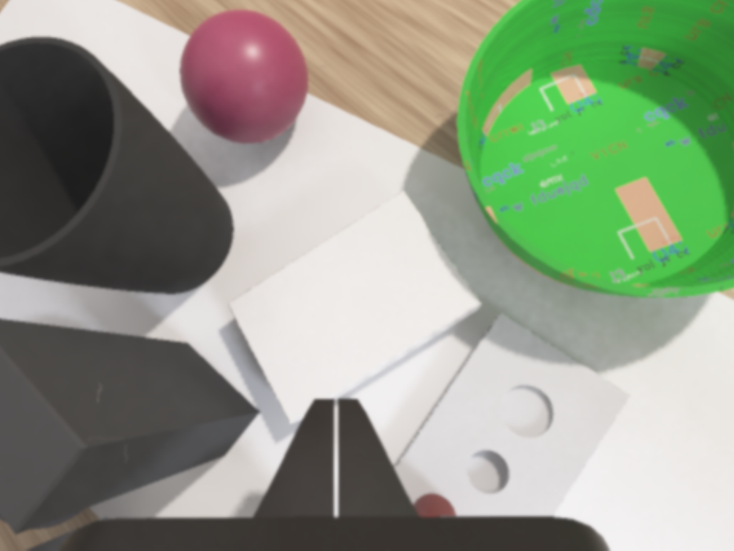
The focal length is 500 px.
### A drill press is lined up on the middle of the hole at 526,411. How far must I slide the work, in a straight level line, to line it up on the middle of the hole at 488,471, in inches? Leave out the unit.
1.1

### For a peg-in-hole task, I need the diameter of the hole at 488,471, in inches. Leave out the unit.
0.6

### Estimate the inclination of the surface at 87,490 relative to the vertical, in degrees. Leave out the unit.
0

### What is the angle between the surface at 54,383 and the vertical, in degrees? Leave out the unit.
0

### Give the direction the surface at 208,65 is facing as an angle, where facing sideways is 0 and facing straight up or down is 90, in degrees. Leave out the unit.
67

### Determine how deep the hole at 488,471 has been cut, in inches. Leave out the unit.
0.3

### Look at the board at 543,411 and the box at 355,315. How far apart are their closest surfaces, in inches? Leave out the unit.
0.3

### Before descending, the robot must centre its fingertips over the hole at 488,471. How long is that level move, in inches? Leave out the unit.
2.0

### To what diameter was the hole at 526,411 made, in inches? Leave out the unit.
0.8

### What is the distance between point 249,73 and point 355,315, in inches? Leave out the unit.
4.1

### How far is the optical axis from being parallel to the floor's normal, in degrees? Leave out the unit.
14

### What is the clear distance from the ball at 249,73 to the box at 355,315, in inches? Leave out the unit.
2.1

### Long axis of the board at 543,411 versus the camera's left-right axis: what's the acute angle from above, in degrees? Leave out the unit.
55

